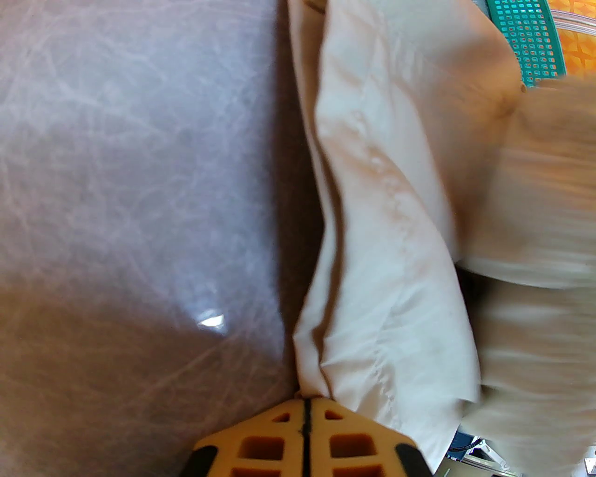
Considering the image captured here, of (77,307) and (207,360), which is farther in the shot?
(207,360)

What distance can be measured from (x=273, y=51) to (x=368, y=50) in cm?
2.7

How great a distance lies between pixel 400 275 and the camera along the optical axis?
8.3 cm

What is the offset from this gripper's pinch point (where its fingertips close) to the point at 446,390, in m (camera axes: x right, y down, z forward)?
(0.078, 0.024, 0.035)

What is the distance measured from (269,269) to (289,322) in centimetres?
1.8

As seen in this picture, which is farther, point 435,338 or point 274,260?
point 435,338

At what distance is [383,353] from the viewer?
0.094 meters

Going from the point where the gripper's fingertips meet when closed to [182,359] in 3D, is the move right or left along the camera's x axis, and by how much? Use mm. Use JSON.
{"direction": "left", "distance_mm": 20}

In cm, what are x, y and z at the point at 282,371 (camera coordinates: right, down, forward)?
(-0.4, 3.5, 8.3)

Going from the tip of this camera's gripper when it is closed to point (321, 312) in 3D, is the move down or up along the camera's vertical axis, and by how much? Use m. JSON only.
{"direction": "up", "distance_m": 0.029}

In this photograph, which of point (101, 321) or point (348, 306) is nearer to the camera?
point (101, 321)

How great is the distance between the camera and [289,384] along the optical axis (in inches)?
3.41

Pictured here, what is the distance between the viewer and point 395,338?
0.095 m

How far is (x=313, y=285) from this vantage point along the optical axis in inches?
2.95

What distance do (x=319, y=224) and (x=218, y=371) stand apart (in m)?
0.046

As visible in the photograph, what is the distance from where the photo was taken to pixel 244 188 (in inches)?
2.53

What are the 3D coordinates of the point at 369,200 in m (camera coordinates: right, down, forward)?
(0.017, -0.011, 0.071)

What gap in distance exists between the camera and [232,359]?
0.070 m

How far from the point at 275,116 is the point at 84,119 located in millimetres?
42

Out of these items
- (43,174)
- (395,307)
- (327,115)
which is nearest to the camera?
(43,174)

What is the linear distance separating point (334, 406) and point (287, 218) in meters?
0.053

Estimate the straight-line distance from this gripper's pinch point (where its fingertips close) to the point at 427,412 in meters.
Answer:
0.088

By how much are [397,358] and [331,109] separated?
82 millimetres

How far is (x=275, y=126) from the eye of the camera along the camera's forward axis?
6.7cm

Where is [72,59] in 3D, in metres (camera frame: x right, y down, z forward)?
(-0.037, -0.031, 0.032)

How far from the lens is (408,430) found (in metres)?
0.122

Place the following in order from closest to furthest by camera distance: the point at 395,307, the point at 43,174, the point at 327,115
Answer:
the point at 43,174 → the point at 327,115 → the point at 395,307
